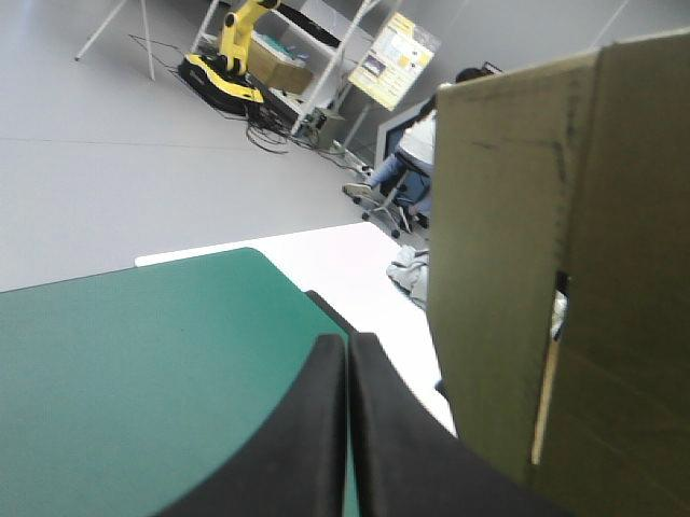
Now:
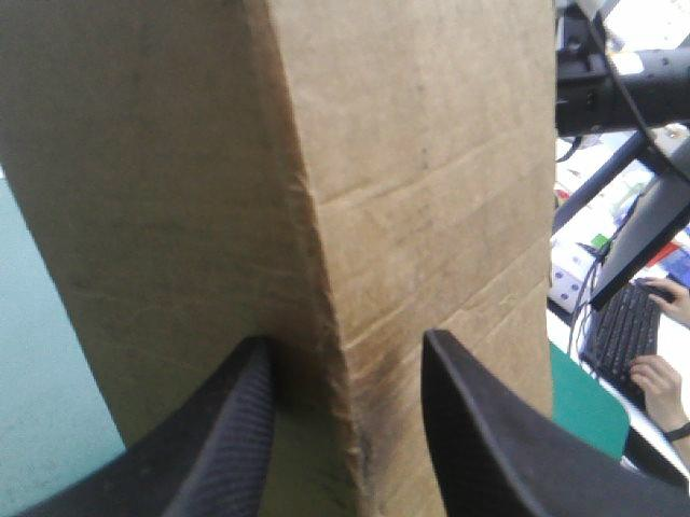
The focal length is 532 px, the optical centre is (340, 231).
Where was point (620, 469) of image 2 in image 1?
on the gripper
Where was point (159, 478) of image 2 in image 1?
on the gripper
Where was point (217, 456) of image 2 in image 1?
on the gripper
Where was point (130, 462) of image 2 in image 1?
on the gripper
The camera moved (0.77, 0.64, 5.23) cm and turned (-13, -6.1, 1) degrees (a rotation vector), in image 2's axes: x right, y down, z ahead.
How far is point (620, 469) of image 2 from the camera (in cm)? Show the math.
Match in image 1: it moves with the camera, so can't triangulate
Estimated depth ≈ 6.7 cm
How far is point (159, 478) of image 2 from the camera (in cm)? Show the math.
Match in image 1: it moves with the camera, so can't triangulate
Estimated depth ≈ 6.7 cm
